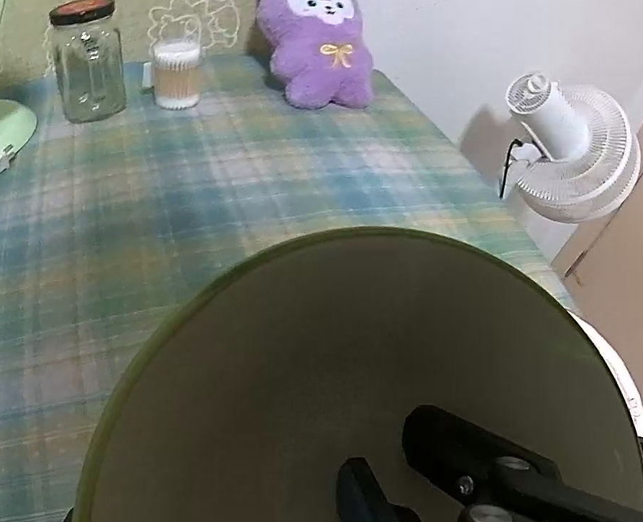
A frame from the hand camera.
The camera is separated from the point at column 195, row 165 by 16.3 inches.
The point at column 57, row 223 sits 13.1 inches from the camera.
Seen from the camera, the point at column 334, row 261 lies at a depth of 3.6 inches.
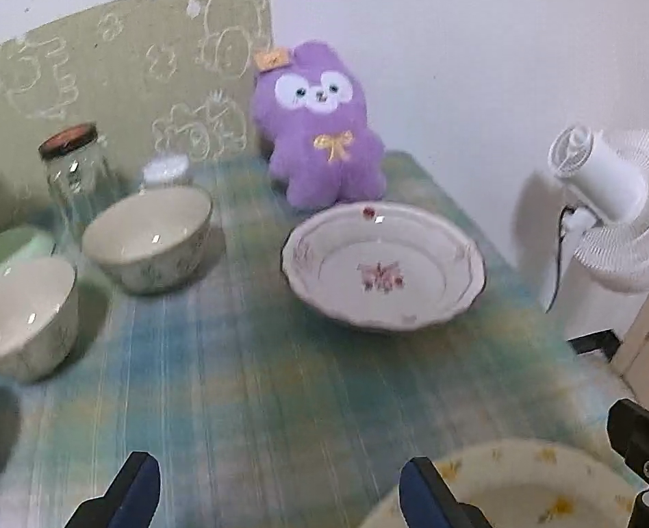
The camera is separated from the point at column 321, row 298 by 13.5 inches.
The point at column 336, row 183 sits 18.4 inches from the camera.
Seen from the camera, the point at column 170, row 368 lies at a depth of 12.1 inches.
